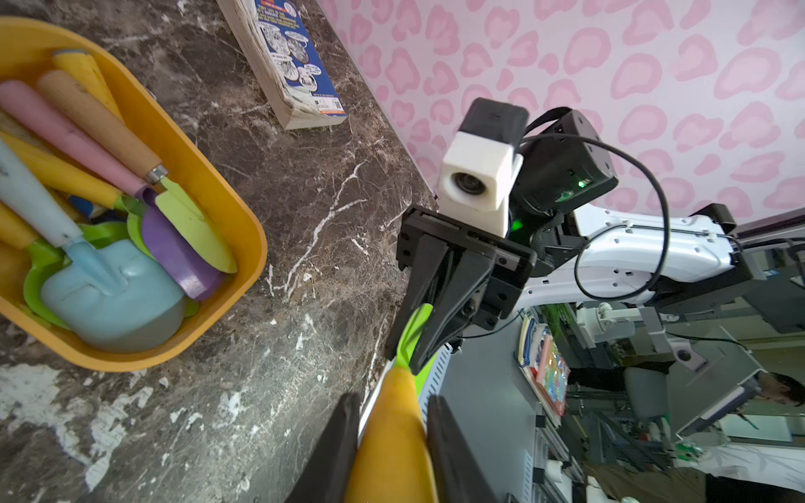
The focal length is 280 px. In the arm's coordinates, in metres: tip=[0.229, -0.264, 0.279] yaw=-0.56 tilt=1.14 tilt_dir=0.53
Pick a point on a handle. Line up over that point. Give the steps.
Handle: at (392, 435)
Where the gripper would land: (191, 404)
Offset right in the image ~ -0.017 m (as if seen from straight overhead; perspective puts the point's pixel right of the landing spot)
Offset up in the image ~ -0.005 m
Image right, in the arm's axes = (cos(yaw), sin(yaw)) = (cos(-0.56), sin(-0.56)) = (0.847, -0.531)
Image up, in the arm's axes = (-sin(yaw), cos(yaw)) = (0.531, 0.847)
Move = offset right * image right + offset up * image up = -0.017 * (0.847, -0.531) + (-0.005) * (0.531, 0.847) = (-0.017, 0.005) m
New position = tip + move = (0.229, -0.264) + (-0.017, 0.005) = (0.212, -0.259) m
Length of the move = sqrt((-0.017)**2 + 0.005**2) = 0.018 m
Already lined up (within 0.02 m)? 0.018 < 0.02, so yes
